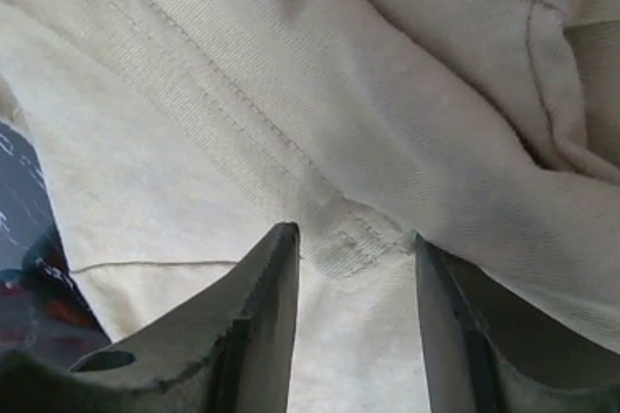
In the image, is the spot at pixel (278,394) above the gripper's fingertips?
No.
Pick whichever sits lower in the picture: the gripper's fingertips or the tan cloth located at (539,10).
In the picture, the gripper's fingertips appear lower than the tan cloth located at (539,10).
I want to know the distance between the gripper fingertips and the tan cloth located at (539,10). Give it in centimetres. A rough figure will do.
Distance is 7 cm.
